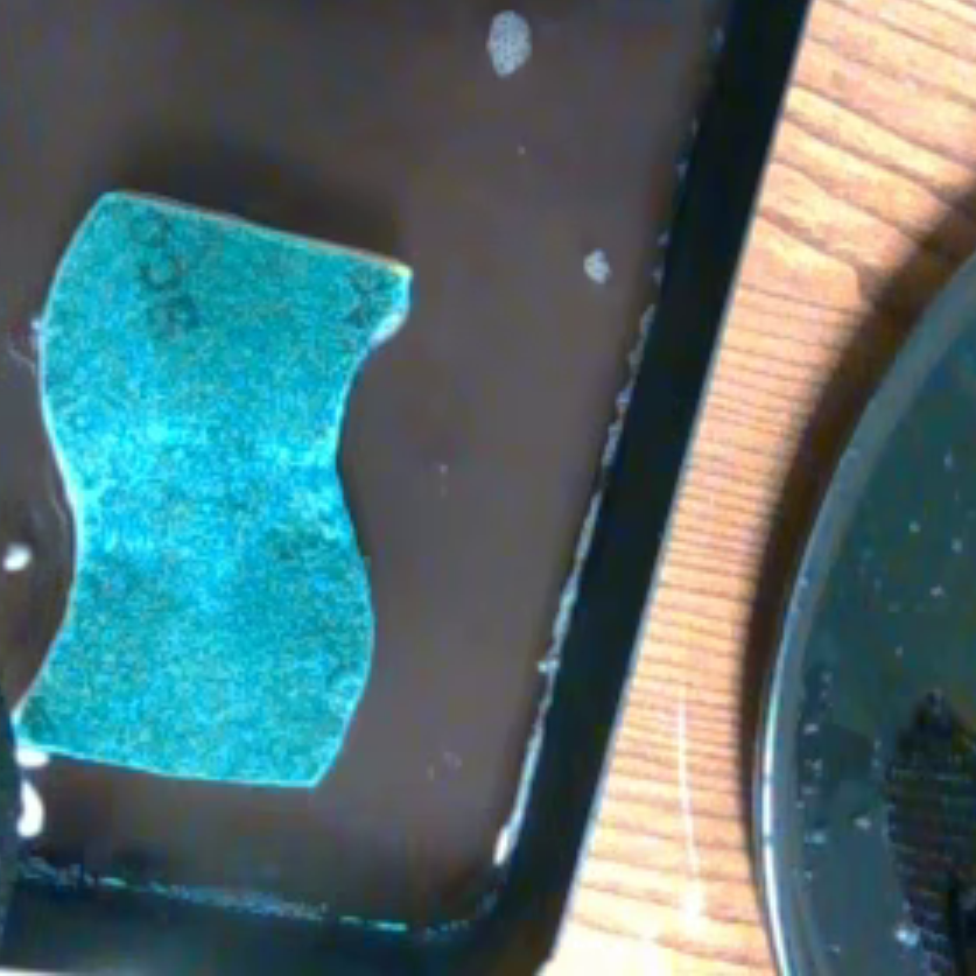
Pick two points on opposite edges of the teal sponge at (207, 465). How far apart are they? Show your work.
Physical size: about 12.7 cm
Opposite edges: (175, 778), (234, 218)
Apparent size = sqrt((234 - 175)^2 + (778 - 218)^2) = 563 px
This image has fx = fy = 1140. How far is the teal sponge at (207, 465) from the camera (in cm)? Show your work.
Depth = focal length * physical size / apparent size = 1140 * 12.7 / 563 = 25.7 cm
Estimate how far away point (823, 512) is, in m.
0.281
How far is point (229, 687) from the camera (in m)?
0.258
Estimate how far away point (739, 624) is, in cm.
29.6
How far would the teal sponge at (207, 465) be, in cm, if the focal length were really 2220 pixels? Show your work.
Depth = focal length * physical size / apparent size = 2220 * 12.7 / 563 = 50.1 cm
